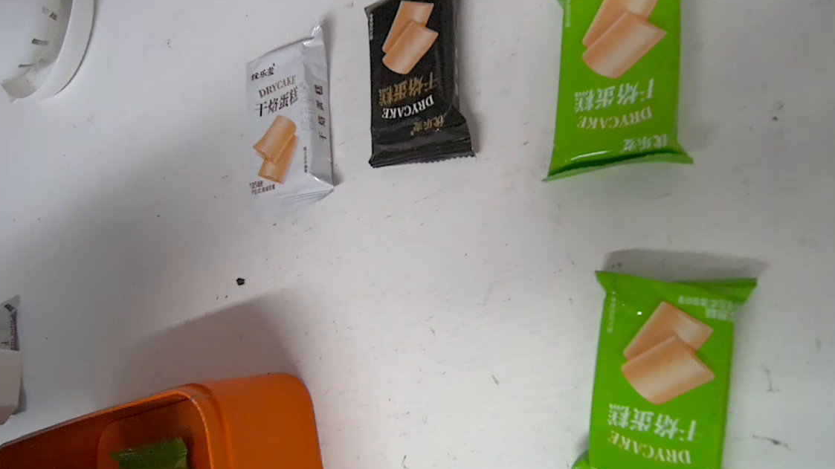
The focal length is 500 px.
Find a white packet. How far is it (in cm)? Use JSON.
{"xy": [291, 119], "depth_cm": 25.7}
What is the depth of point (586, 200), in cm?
20.4
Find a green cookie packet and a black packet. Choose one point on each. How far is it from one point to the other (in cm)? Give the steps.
Green cookie packet: pixel (618, 94), depth ≈ 18.8 cm
Black packet: pixel (419, 125), depth ≈ 22.2 cm
Difference in the image plane ≈ 7.7 cm
Depth difference = 22.2 - 18.8 = 3.4 cm
Distance = √(difference in the image plane² + depth difference²) = √(7.7² + 3.4²) = 8.4 cm
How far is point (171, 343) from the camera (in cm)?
30.6
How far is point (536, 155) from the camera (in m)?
0.214
